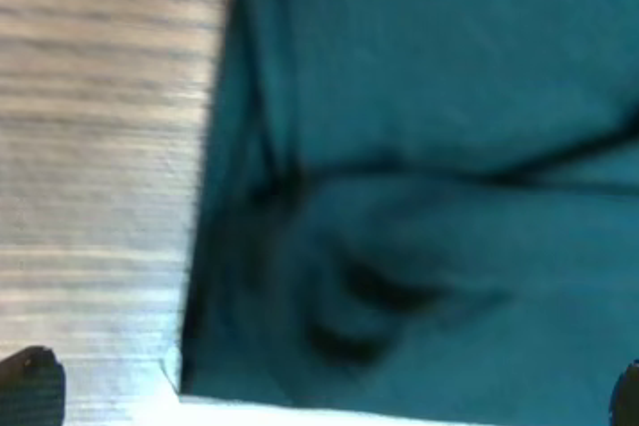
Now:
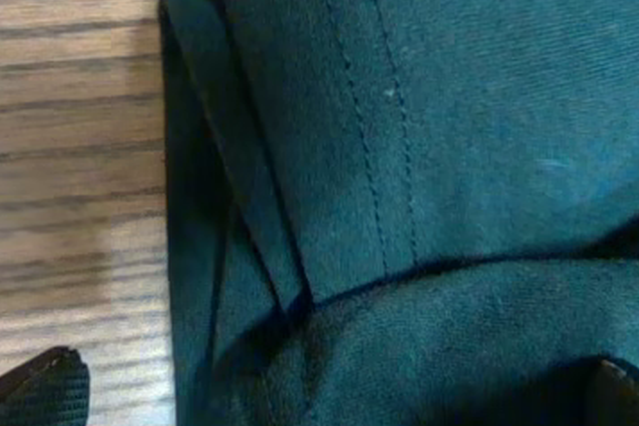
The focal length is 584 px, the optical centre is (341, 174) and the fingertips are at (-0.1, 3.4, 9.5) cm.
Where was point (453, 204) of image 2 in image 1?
[394, 130]
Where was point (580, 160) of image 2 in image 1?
[477, 119]
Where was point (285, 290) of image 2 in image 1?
[281, 166]
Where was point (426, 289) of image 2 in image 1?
[369, 183]
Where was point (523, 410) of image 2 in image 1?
[414, 269]
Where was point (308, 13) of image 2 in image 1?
[330, 3]
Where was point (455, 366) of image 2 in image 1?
[377, 233]
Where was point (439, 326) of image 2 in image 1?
[372, 207]
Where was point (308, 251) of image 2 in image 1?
[299, 144]
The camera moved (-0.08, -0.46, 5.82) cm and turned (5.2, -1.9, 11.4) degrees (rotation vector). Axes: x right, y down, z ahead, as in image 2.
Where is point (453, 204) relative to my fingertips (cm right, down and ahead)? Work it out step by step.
Same point in image 1: (394, 130)
Lens distortion: small
Without the rotation = (394, 130) rotated by (-5.2, 1.9, -11.4) degrees = (409, 171)
Parallax in x = 409 - 453 = -44 px
Pixels from centre = 409 - 341 = 68 px
Depth = (focal length * move right - pixels from centre * move ahead) / parallax = (584 * (-0.08) - 68 * 5.82) / (-44) = (-46.72 - 395.76) / (-44) = -442.48 / (-44) = 10.1 cm
Right of the camera = (x - centre x) * depth / focal length = (453 - 341) * 10.1 / 584 = 1.9 cm
Down from the camera = (y - centre y) * depth / focal length = (204 - 174) * 10.1 / 584 = 0.5 cm
Offset = (right, down, depth) - fingertips = (1.9, 0.5, 10.1) - (-0.1, 3.4, 9.5) = (2.0, -2.9, 0.6) cm
Would closing now pinch that exact spot? no
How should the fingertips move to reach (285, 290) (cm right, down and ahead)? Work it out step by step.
Same point in image 1: (281, 166)
Lens distortion: small
Without the rotation = (281, 166) rotated by (-5.2, 1.9, -11.4) degrees = (305, 229)
Parallax in y = 229 - 290 = -61 px
Pixels from centre = 229 - 174 = 55 px
Depth = (focal length * move down - pixels from centre * move ahead) / parallax = (584 * (-0.46) - 55 * 5.82) / (-61) = (-268.64 - 320.1) / (-61) = -588.74 / (-61) = 9.7 cm
Right of the camera = (x - centre x) * depth / focal length = (285 - 341) * 9.7 / 584 = -0.9 cm
Down from the camera = (y - centre y) * depth / focal length = (290 - 174) * 9.7 / 584 = 1.9 cm
Offset = (right, down, depth) - fingertips = (-0.9, 1.9, 9.7) - (-0.1, 3.4, 9.5) = (-0.8, -1.5, 0.2) cm
Would closing now pinch that exact spot? maybe
